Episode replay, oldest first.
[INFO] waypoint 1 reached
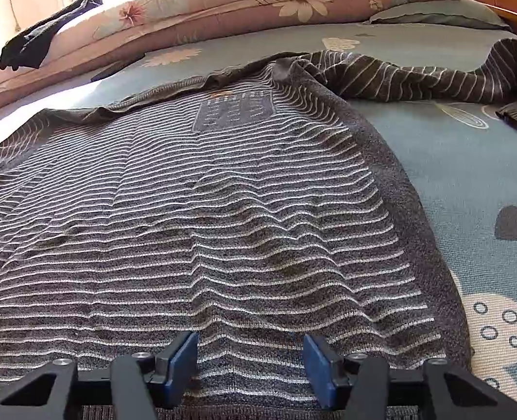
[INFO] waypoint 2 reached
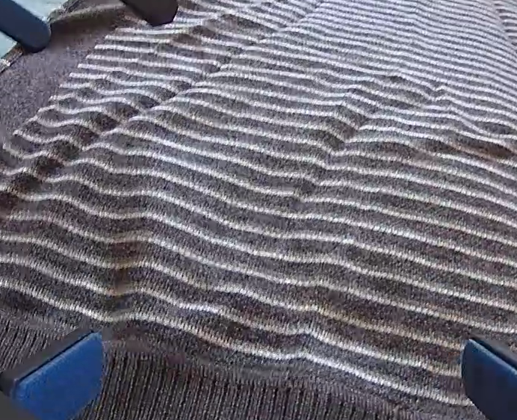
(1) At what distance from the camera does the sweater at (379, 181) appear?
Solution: 21.4 cm
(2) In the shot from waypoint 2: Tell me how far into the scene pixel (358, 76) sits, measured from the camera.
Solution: 27.1 cm
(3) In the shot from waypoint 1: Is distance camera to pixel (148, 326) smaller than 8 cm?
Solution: no
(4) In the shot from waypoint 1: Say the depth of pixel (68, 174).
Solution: 36.9 cm
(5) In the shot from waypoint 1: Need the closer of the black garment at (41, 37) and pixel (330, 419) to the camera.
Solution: pixel (330, 419)
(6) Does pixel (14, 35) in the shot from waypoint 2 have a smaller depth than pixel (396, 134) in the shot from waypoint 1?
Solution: yes
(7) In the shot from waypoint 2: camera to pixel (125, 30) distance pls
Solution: 29.1 cm
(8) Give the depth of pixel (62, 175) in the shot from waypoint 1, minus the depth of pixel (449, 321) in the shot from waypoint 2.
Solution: 19.8 cm
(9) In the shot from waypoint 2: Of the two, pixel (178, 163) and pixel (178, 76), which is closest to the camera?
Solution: pixel (178, 163)
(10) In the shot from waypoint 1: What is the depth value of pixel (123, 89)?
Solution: 62.3 cm
